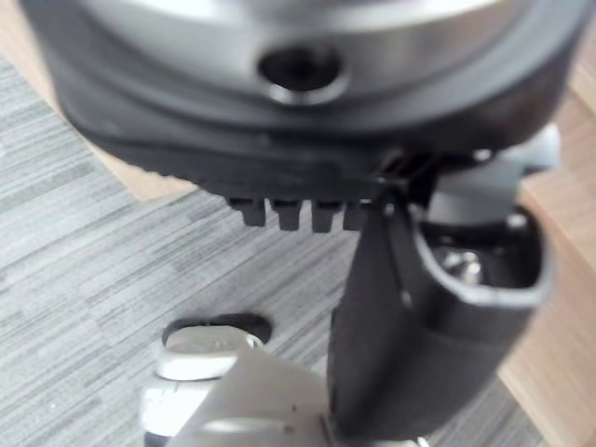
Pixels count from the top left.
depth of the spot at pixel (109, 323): 20.3 in.
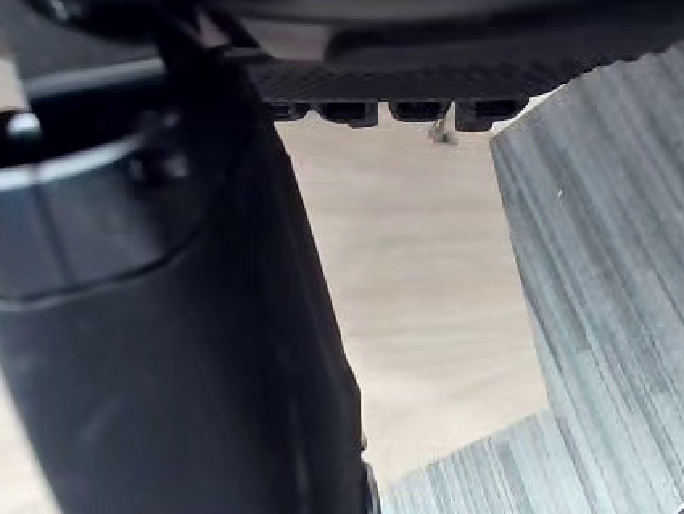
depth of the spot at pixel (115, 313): 1.9 in.
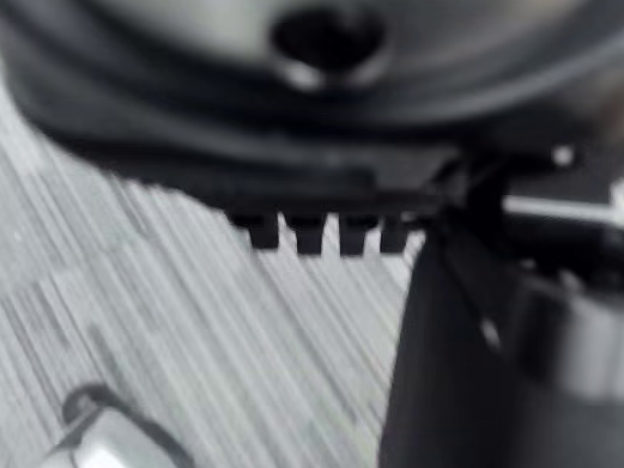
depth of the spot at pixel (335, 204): 2.9 in.
